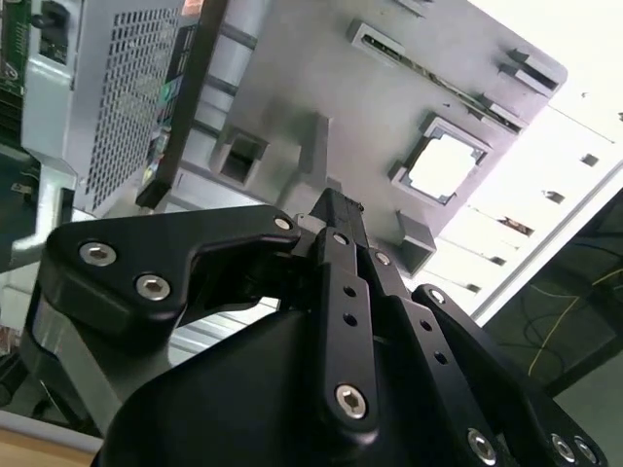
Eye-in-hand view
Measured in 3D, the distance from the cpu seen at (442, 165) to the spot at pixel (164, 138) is 22.2cm.
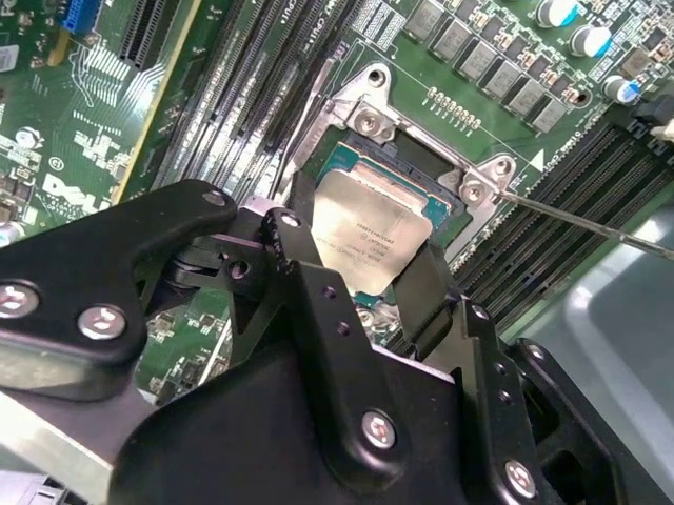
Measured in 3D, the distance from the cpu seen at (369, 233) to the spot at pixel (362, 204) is 1.2cm.
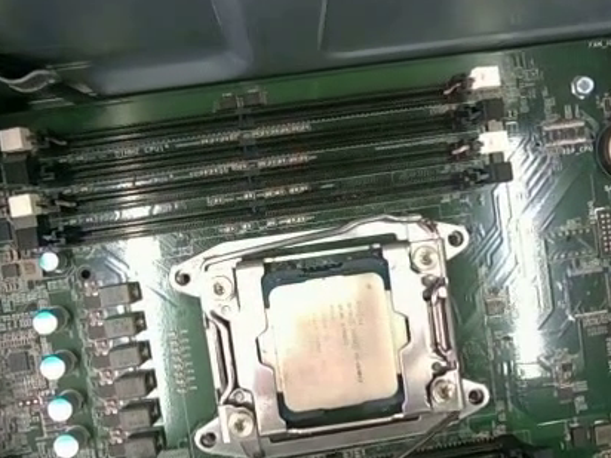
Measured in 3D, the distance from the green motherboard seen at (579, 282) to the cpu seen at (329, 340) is 9.3cm.
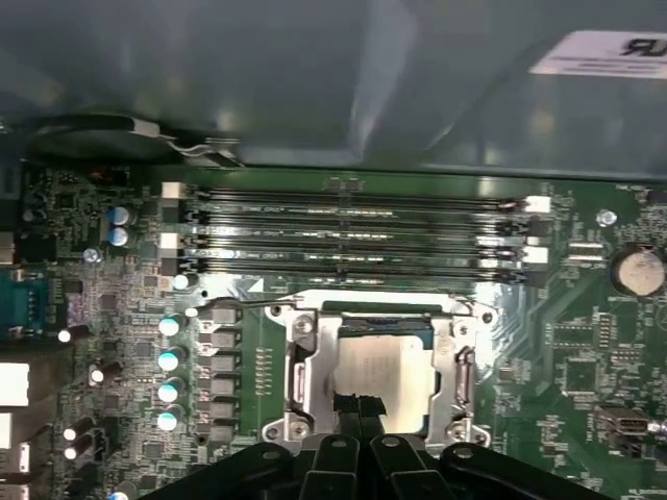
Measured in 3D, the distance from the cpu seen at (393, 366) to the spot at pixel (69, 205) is 16.1cm.
